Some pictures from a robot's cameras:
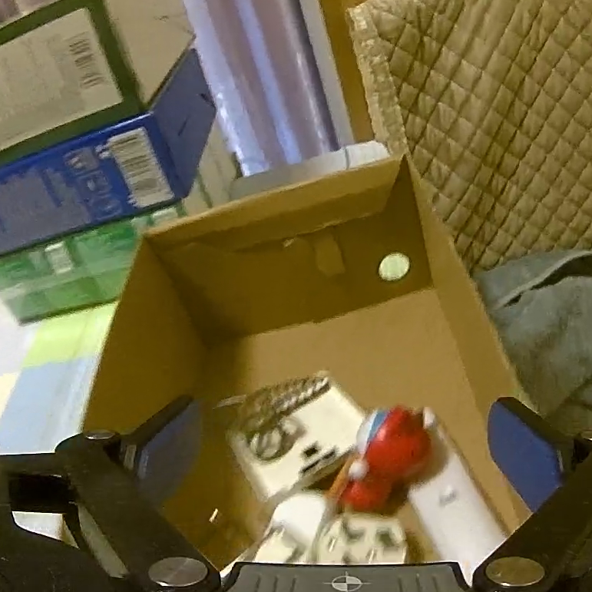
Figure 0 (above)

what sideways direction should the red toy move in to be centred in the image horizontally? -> left
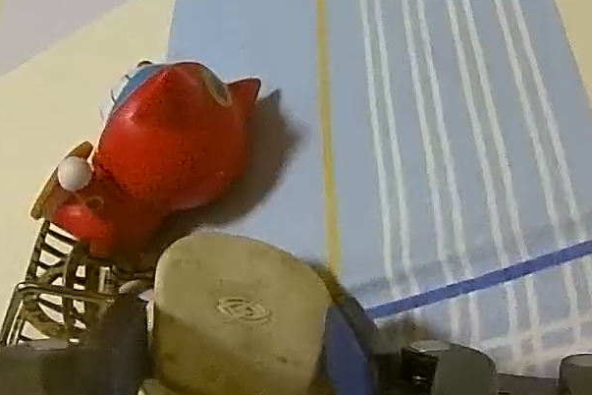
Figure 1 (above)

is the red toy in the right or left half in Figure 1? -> left
